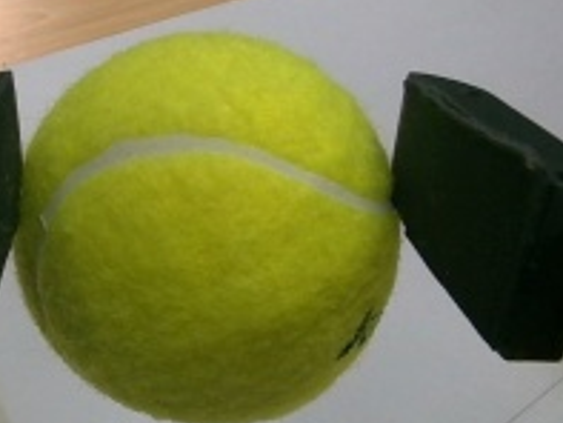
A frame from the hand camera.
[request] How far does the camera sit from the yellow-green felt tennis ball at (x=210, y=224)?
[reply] It's roughly 7.4 cm from the lens.
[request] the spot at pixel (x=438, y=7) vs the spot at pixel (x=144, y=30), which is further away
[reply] Probably the spot at pixel (x=438, y=7).
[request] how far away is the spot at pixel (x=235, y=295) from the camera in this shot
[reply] About 7.6 cm.
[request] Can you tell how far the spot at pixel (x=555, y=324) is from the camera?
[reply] The spot at pixel (x=555, y=324) sits about 7.8 cm away.
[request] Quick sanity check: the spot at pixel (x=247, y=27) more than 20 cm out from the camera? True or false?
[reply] true
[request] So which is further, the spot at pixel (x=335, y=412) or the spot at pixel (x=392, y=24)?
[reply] Farther: the spot at pixel (x=392, y=24)
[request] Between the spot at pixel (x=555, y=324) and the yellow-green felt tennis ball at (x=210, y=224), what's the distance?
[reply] My estimate is 4.1 cm.
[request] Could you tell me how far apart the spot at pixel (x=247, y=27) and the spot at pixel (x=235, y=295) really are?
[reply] It's about 37.4 cm.
